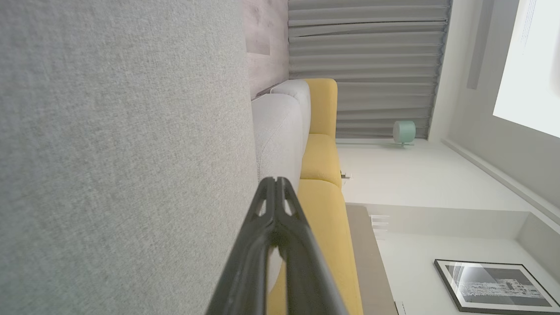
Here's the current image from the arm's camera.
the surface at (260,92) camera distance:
1916 millimeters
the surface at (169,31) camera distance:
184 millimeters
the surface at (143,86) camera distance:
155 millimeters
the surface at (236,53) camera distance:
342 millimeters
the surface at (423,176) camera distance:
2496 millimeters
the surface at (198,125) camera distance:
222 millimeters
